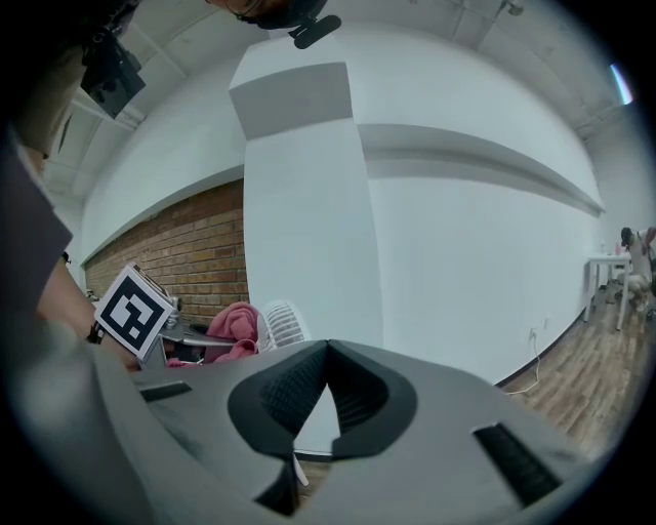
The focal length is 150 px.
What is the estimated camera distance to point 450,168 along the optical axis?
555 millimetres

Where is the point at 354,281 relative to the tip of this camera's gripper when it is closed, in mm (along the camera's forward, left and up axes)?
(314, -84, 0)

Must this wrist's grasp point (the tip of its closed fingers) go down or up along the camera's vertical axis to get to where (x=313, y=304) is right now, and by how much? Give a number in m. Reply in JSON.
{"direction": "down", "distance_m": 0.067}

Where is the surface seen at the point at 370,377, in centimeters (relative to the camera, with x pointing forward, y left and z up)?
(6.2, -2.1, -5.5)

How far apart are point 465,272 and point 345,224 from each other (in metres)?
0.604

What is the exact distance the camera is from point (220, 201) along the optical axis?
2.185 ft

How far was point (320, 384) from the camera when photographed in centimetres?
9.1

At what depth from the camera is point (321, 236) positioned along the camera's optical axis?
1.410 feet

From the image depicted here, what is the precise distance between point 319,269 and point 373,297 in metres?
0.172

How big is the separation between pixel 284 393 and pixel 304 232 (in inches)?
15.96

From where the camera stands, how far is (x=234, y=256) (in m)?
0.665

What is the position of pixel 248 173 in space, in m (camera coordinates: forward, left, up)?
(0.455, 0.267, 0.304)

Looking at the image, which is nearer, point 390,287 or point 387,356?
point 387,356

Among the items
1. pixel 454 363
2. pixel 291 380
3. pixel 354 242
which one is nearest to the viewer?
pixel 291 380

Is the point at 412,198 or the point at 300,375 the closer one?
the point at 300,375

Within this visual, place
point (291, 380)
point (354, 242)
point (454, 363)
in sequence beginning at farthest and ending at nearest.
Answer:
point (454, 363), point (354, 242), point (291, 380)

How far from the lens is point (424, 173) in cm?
57.0

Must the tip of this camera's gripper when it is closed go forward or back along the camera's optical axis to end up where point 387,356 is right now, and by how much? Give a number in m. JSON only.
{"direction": "back", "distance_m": 0.029}

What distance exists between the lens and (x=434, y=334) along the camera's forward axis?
0.564m

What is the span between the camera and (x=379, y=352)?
85mm

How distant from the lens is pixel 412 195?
1.894 ft

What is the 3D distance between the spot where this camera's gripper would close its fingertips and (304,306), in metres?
0.342

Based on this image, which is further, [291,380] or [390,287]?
[390,287]

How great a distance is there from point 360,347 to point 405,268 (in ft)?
1.872

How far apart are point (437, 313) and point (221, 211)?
43.76 inches

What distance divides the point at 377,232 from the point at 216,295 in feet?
2.677

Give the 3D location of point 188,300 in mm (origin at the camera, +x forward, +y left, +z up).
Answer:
(697, 793, -222)
